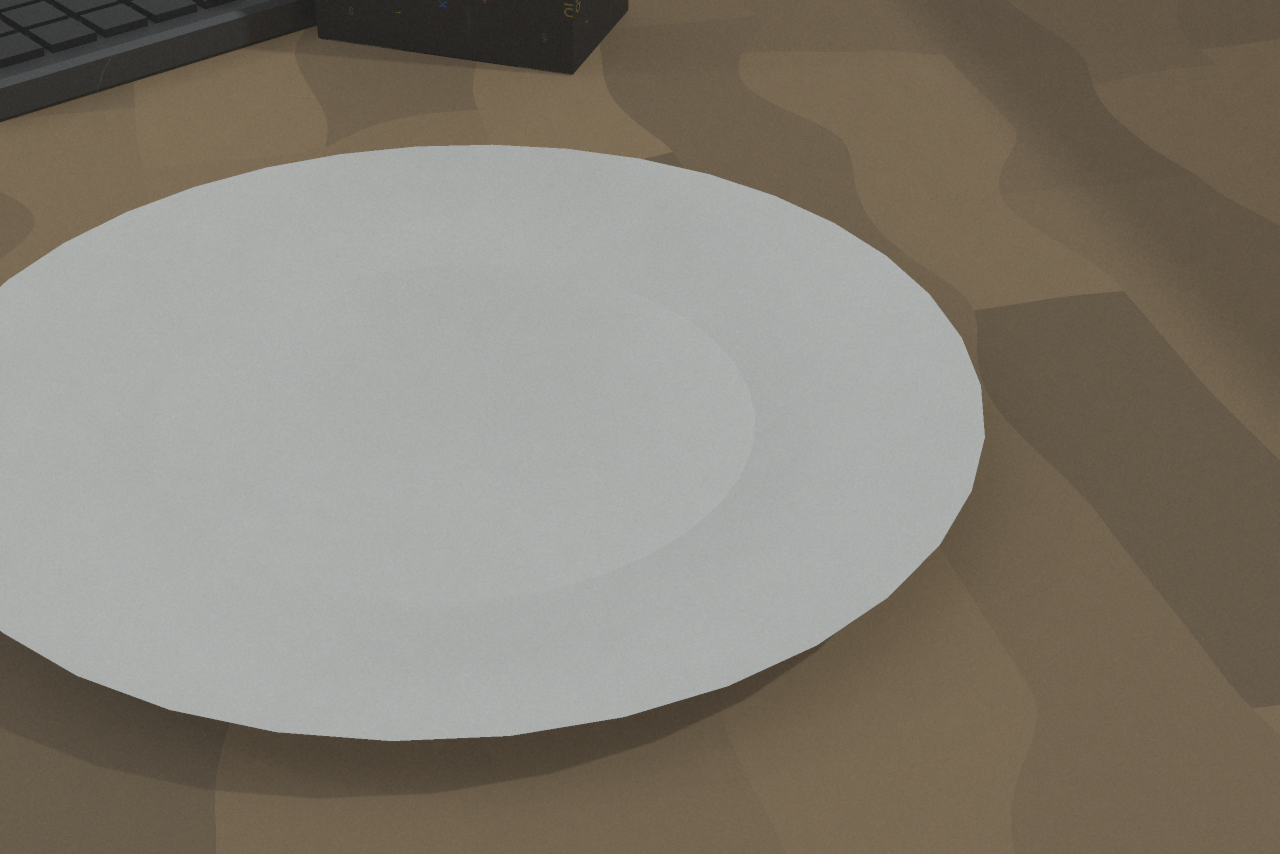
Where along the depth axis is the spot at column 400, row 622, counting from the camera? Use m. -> 0.42 meters.
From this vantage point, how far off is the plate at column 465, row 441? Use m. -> 0.48 meters.
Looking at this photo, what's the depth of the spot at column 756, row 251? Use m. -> 0.55 meters.
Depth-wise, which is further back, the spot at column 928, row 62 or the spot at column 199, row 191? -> The spot at column 928, row 62.
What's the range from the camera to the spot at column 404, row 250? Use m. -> 0.56 meters.
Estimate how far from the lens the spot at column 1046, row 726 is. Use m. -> 0.41 meters.
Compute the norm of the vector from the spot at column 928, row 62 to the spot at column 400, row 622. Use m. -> 0.34 meters.
